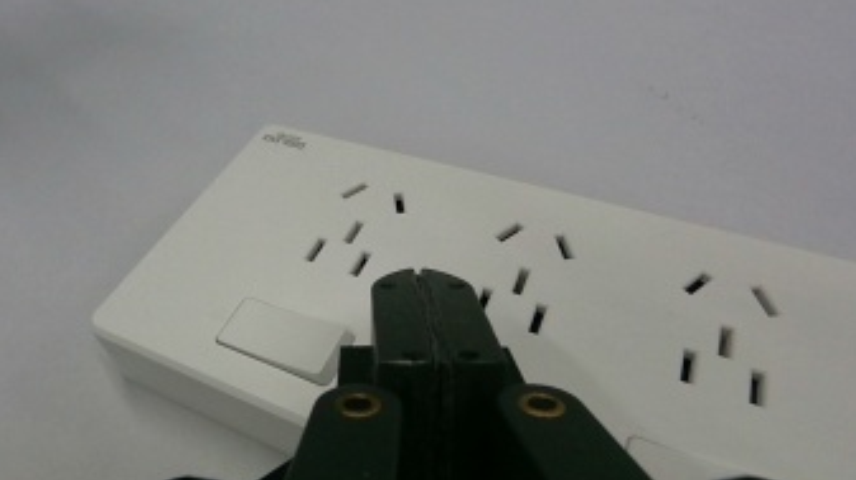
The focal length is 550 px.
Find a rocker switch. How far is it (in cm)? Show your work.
Position in the image: (273, 339)
Endpoints: (274, 365), (294, 313)
Size in the image = √((294 - 274)² + (365 - 313)²) = 56 px
Real size ≈ 1.3 cm
Distance = focal length · real size / size in the image = 550 · 1.3 / 56 = 12.8 cm
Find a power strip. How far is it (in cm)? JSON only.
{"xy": [608, 262], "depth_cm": 13.1}
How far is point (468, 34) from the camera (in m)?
0.25
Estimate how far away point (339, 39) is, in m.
0.26
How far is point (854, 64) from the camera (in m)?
0.21
